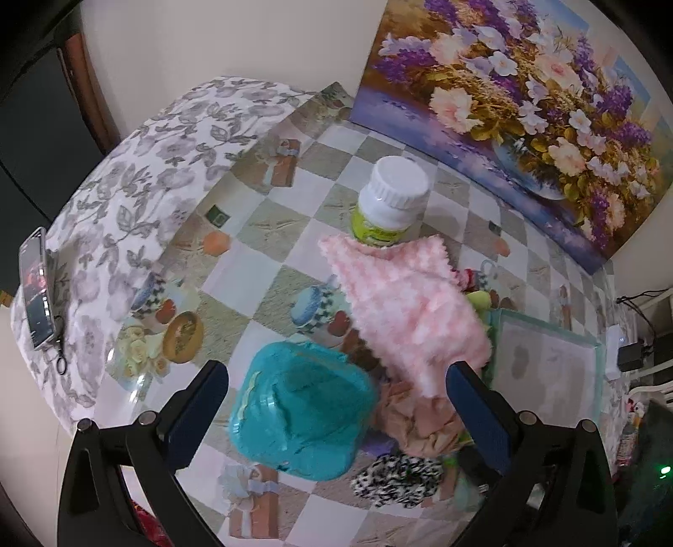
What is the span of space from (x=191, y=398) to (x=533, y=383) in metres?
0.368

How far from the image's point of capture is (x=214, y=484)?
0.572ft

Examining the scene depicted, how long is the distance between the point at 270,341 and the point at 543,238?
47.4 centimetres

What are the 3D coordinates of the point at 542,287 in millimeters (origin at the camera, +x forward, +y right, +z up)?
(306, 321, 2)

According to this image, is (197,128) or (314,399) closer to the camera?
(314,399)

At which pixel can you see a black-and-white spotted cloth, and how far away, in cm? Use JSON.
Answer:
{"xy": [400, 476], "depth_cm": 17.6}

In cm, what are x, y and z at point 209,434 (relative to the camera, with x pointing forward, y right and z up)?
(19.4, -11.8, -13.7)

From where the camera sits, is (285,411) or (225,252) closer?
(285,411)

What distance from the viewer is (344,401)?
144 mm

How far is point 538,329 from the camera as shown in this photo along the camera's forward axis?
0.891ft

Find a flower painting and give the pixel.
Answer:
(526, 93)

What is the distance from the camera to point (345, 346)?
244mm

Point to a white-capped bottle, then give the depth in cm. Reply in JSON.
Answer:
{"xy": [389, 202], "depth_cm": 20.3}

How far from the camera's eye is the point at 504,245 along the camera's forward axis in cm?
32.0

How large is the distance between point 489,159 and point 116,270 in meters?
0.556

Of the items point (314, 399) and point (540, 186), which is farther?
point (540, 186)

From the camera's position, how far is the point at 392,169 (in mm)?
198

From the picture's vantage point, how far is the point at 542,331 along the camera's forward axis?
10.74 inches

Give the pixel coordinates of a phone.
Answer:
(38,290)

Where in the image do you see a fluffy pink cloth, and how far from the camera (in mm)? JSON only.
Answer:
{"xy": [404, 307], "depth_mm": 211}

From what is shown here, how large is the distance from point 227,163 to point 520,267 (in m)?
0.448

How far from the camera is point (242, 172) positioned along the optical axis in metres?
0.277

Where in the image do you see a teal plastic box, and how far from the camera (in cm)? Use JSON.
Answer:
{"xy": [303, 408], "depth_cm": 13.8}
